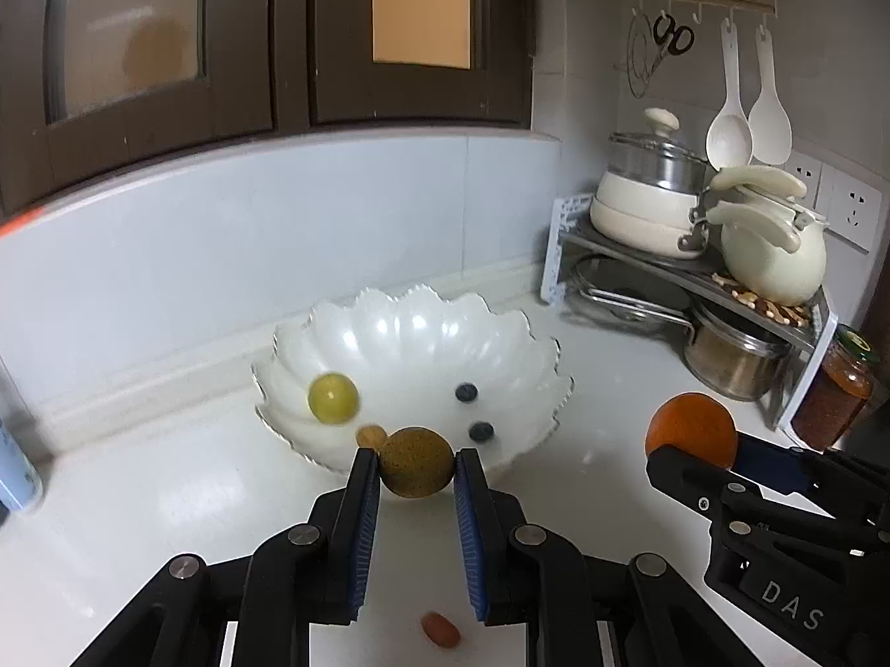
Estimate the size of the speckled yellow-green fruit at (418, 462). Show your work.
Actual size ≈ 2.2 cm
Endpoints: (379, 462), (453, 462)
Apparent size = 453 - 379 = 74 px
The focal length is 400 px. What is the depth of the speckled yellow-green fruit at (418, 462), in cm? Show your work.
Depth = focal length × actual size / apparent size = 400 × 2.2 / 74 = 11.9 cm
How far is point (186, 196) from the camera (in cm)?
30.7
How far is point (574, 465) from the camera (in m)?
0.333
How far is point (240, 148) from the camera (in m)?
0.344
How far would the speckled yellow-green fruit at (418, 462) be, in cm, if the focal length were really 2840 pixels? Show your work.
Depth = focal length × actual size / apparent size = 2840 × 2.2 / 74 = 84.4 cm
